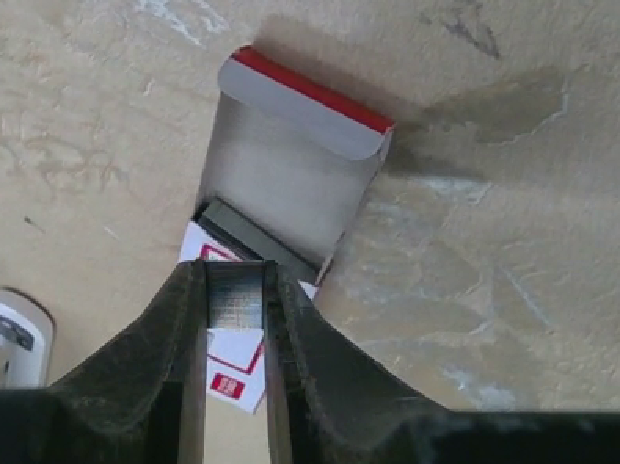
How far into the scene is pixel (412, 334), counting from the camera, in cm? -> 19.3cm
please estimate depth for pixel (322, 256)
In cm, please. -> 18.3cm
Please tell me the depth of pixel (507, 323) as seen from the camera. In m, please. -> 0.178m
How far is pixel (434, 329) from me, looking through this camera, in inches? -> 7.4in
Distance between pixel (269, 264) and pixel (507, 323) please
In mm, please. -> 69mm
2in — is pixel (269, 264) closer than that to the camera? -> no
